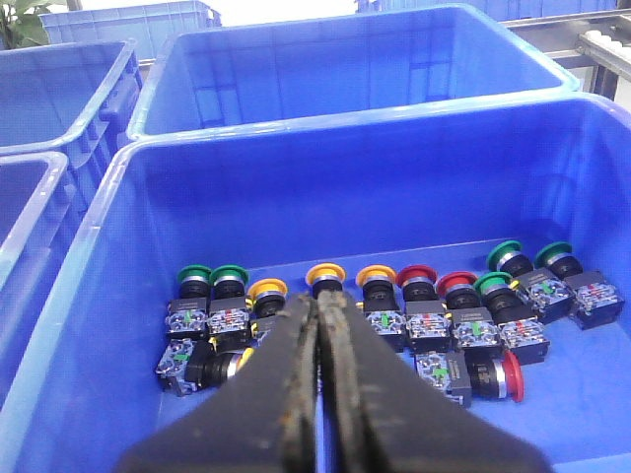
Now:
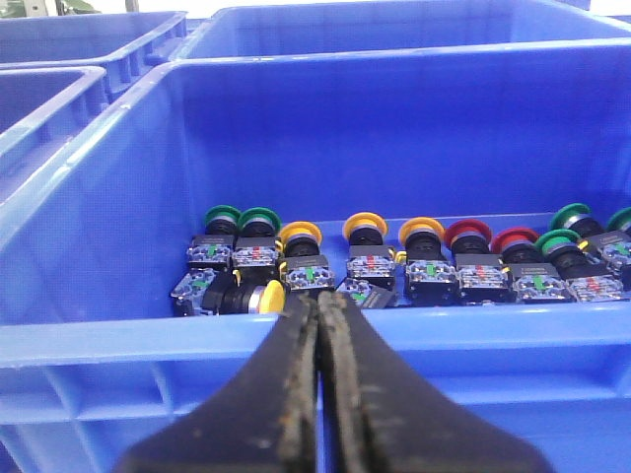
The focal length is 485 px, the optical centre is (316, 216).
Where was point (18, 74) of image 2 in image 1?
out of view
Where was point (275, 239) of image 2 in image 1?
[245, 298]
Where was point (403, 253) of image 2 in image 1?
[361, 304]
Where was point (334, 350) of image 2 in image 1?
on the gripper
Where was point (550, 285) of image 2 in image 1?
[485, 330]
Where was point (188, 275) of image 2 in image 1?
[169, 347]
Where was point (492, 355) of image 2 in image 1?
out of view
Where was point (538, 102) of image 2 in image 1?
[473, 154]
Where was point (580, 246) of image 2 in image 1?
[511, 286]
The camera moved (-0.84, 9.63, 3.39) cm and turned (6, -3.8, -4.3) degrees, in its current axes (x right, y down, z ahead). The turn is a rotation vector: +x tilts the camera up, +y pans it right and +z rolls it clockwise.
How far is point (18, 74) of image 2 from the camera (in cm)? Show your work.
Match in image 1: out of view, so can't triangulate
Estimated depth ≈ 39.6 cm
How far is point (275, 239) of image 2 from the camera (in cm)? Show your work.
Match in image 1: (245, 298)
Lens distortion: small
Corrected for the turn = (245, 298) rotated by (-6, 3.8, 4.3) degrees = (268, 346)
Shift in y = 346 - 239 = 107 px
Pixels from centre = 346 - 216 = 130 px
Depth = (focal length * move down - pixels from centre * move ahead) / shift = (485 * 9.63 - 130 * 3.39) / 107 = (4670.55 - 440.7) / 107 = 4229.85 / 107 = 39.5 cm
